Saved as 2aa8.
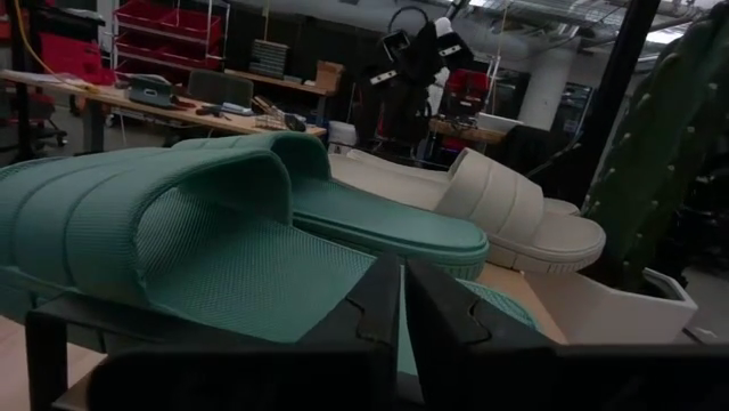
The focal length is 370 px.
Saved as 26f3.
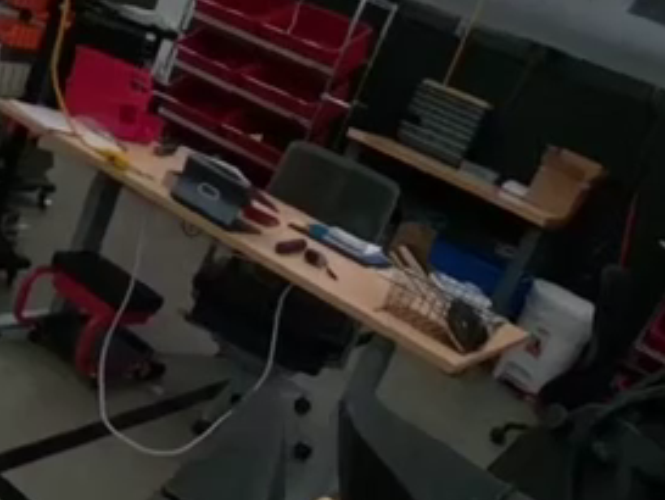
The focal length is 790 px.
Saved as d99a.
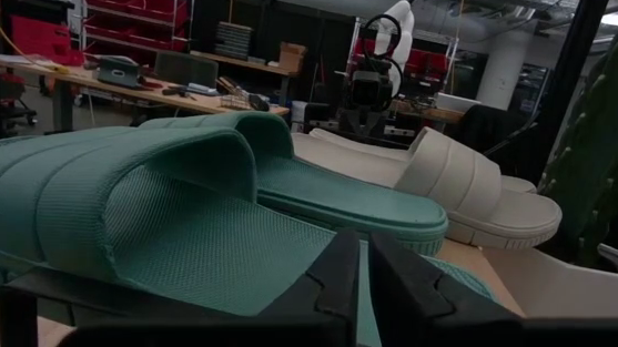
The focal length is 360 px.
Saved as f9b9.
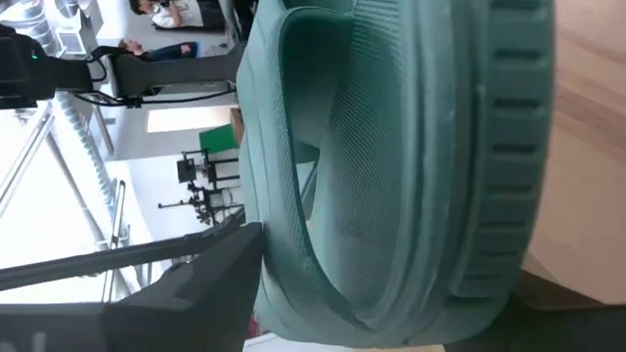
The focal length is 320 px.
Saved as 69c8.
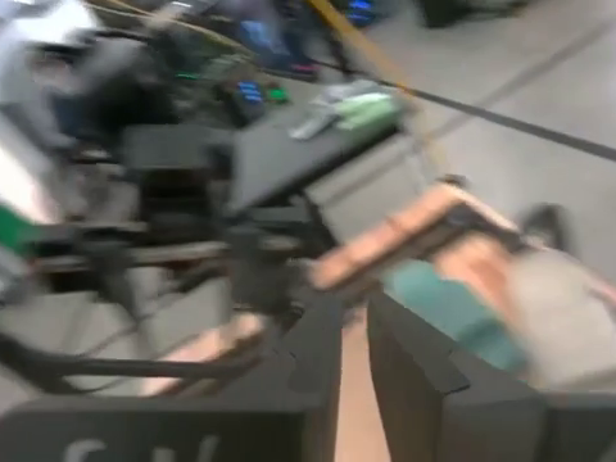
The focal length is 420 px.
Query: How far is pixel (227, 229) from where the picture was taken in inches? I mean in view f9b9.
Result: 25.9 inches.
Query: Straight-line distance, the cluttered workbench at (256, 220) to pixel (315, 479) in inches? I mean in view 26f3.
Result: 36.0 inches.
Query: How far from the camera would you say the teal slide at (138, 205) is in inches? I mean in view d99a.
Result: 6.8 inches.
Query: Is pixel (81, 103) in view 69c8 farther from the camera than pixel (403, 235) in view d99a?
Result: Yes.
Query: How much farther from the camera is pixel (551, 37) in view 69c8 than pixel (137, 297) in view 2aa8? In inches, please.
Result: 118.5 inches.
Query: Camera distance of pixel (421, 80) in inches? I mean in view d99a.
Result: 137.9 inches.
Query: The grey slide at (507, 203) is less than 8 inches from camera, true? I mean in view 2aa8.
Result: No.
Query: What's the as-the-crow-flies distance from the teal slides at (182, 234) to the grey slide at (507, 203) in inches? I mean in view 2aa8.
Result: 8.9 inches.
